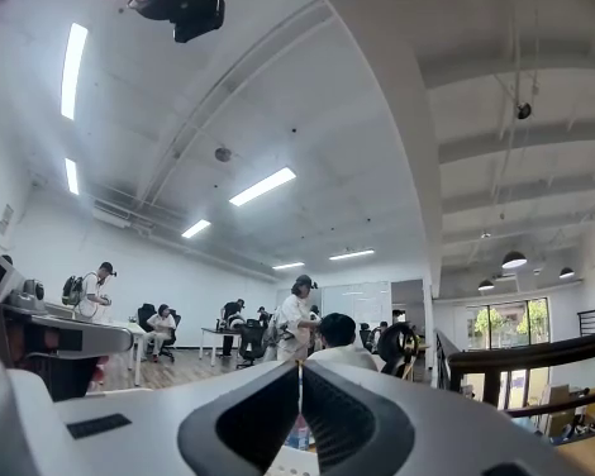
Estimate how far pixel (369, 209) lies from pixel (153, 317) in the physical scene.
5.31 metres
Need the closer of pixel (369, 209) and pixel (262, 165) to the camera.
pixel (262, 165)
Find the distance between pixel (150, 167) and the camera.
3.00 metres
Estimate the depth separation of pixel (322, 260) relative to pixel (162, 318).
3.07 metres
